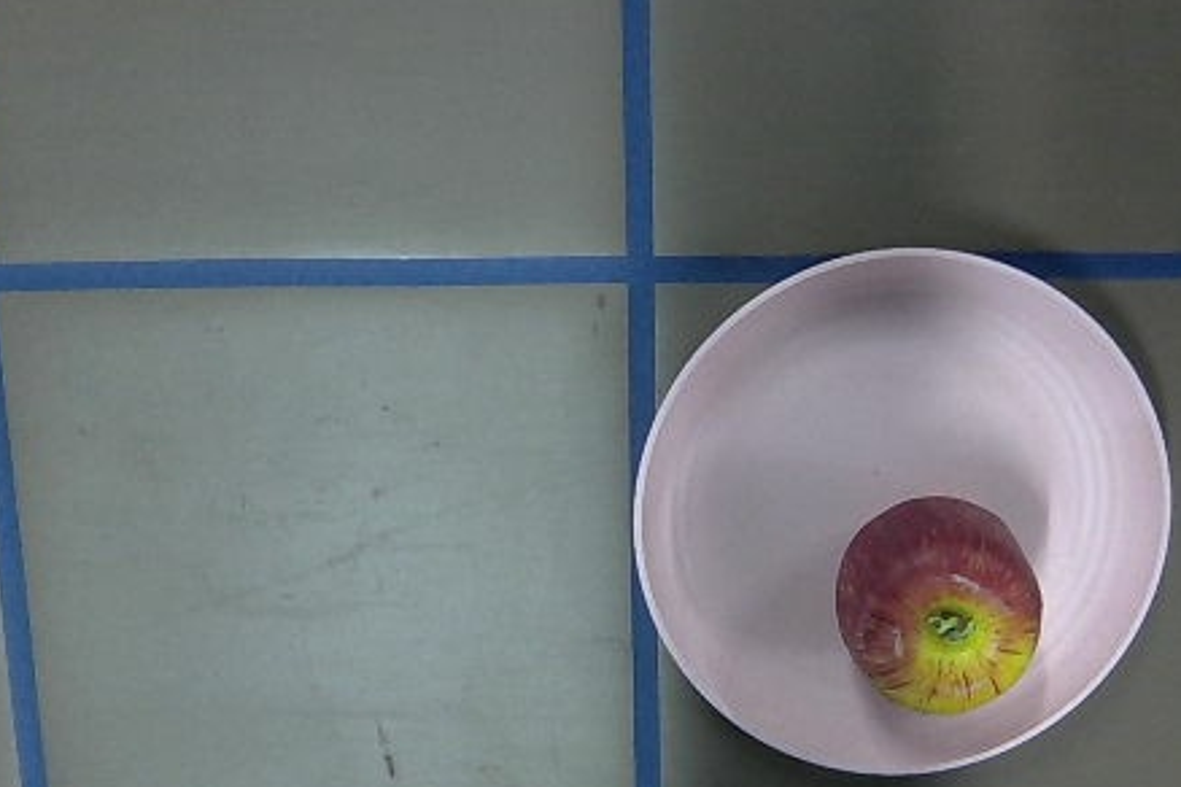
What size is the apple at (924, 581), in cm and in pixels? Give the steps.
Actual size ≈ 7.3 cm
Opposite edges: (885, 513), (991, 698)
Apparent size = √((991 − 885)² + (698 − 513)²) = 213 px
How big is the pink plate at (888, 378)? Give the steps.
Actual size ≈ 20.0 cm
Opposite edges: (634, 510), (1168, 510)
Apparent size = 1168 − 634 = 534 px
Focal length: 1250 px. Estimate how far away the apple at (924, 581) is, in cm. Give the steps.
Distance = focal length × actual size ÷ apparent size = 1250 × 7.3 ÷ 213 = 42.8 cm
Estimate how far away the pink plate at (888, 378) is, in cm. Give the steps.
Distance = focal length × actual size ÷ apparent size = 1250 × 20.0 ÷ 534 = 46.8 cm
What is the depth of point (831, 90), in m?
0.456
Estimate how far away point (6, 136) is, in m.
0.446
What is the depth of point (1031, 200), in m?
0.467
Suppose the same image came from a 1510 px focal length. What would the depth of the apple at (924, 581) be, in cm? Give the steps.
Distance = focal length × actual size ÷ apparent size = 1510 × 7.3 ÷ 213 = 51.8 cm
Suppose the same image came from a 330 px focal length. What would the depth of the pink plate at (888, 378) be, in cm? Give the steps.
Distance = focal length × actual size ÷ apparent size = 330 × 20.0 ÷ 534 = 12.4 cm
